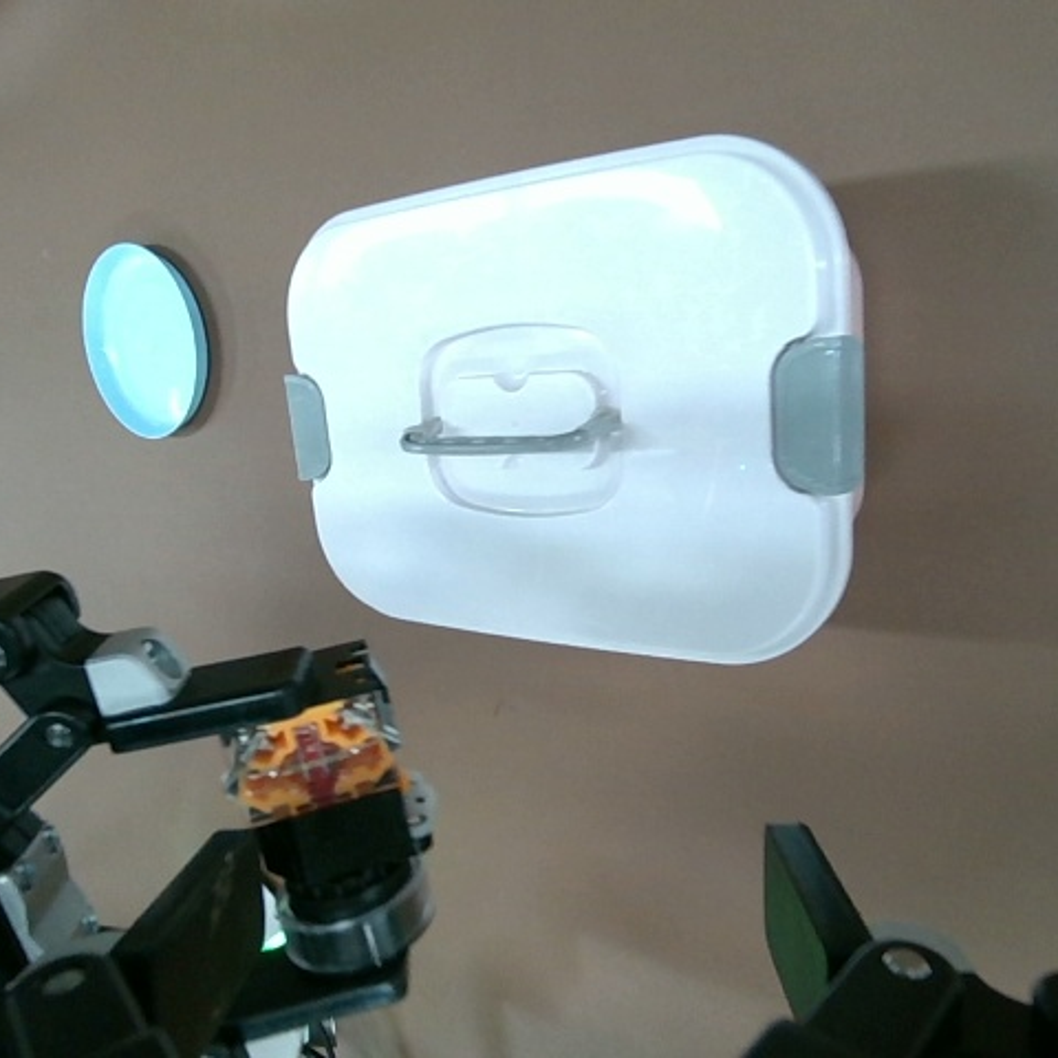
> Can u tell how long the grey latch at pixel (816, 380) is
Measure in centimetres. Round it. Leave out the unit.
6
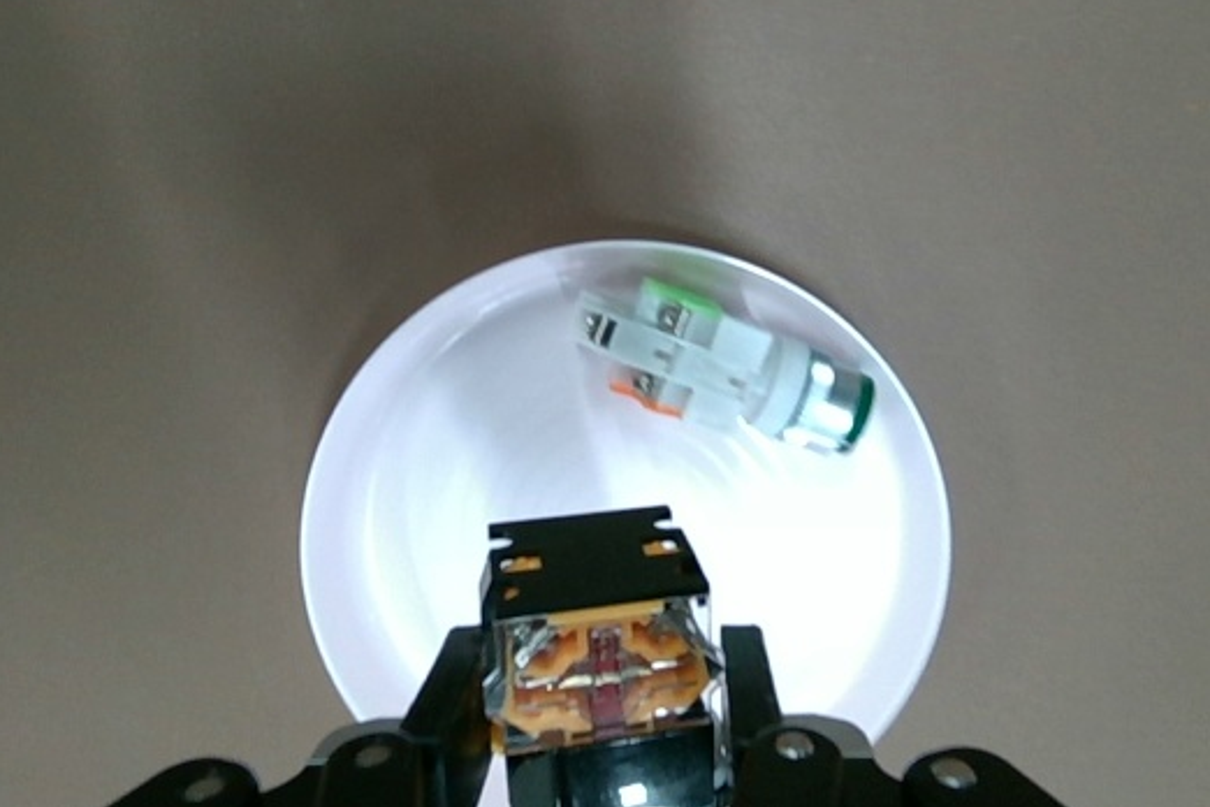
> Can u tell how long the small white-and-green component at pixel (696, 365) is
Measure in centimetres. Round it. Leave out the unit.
8
